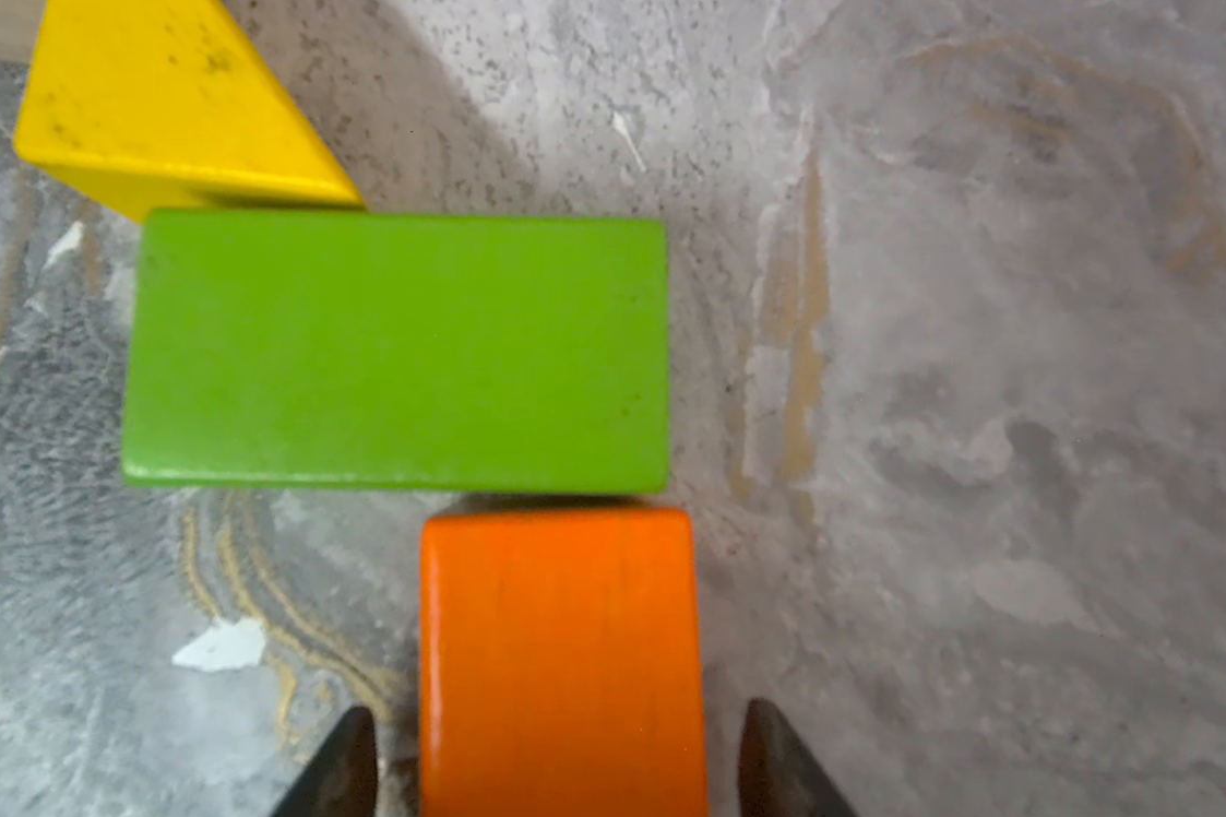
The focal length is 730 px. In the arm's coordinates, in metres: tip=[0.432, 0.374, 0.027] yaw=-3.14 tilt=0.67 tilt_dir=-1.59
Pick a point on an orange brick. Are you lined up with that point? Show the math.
Orange brick: pixel (559, 664)
Going straight down, the gripper lands at: (569, 748)
Error right in the picture ~ -0.002 m
Error up in the picture ~ 0.013 m
Picture right, in the arm's axes = (cos(yaw), sin(yaw)) = (cos(-3.14), sin(-3.14)) = (-1.000, -0.002)
Picture up, in the arm's axes = (-sin(yaw), cos(yaw)) = (0.002, -1.000)
Move = error right * picture right + error up * picture up = -0.002 * (-1.000, -0.002) + 0.013 * (0.002, -1.000) = (0.002, -0.013) m
Goal = tip + move = (0.432, 0.374) + (0.002, -0.013) = (0.434, 0.361) m
Distance to move = sqrt(0.002**2 + (-0.013)**2) = 0.013 m
Lined up (within 0.02 m)? 0.013 < 0.02, so yes
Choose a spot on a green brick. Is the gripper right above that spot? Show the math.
Green brick: pixel (356, 351)
Going straight down, the gripper lands at: (569, 748)
Error right in the picture ~ -0.025 m
Error up in the picture ~ 0.045 m
Picture right, in the arm's axes = (cos(yaw), sin(yaw)) = (cos(-3.14), sin(-3.14)) = (-1.000, -0.002)
Picture up, in the arm's axes = (-sin(yaw), cos(yaw)) = (0.002, -1.000)
Move = error right * picture right + error up * picture up = -0.025 * (-1.000, -0.002) + 0.045 * (0.002, -1.000) = (0.025, -0.045) m
Goal = tip + move = (0.432, 0.374) + (0.025, -0.045) = (0.457, 0.329) m
Distance to move = sqrt(0.025**2 + (-0.045)**2) = 0.051 m
Lined up (within 0.02 m)? 0.051 >= 0.02, so no
